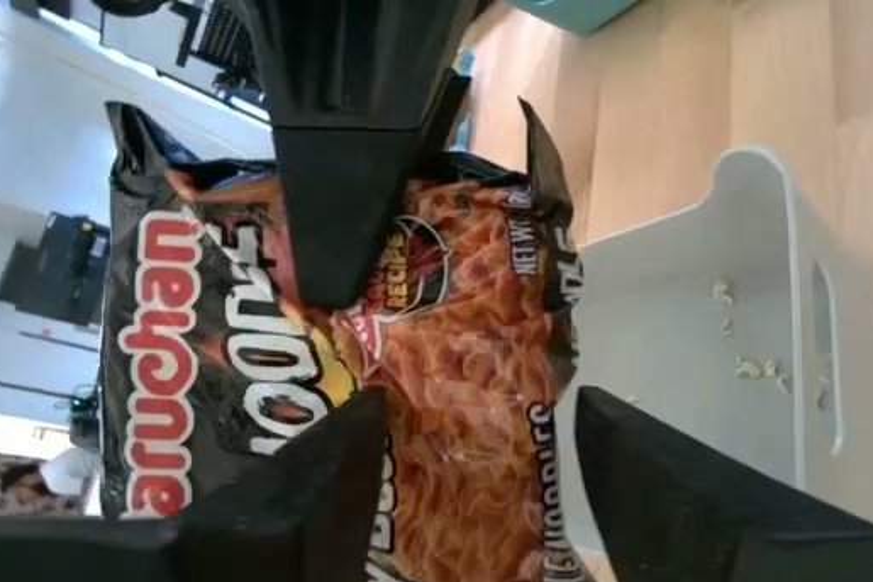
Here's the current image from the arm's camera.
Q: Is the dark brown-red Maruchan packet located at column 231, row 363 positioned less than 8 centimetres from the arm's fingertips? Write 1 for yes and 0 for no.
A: 1
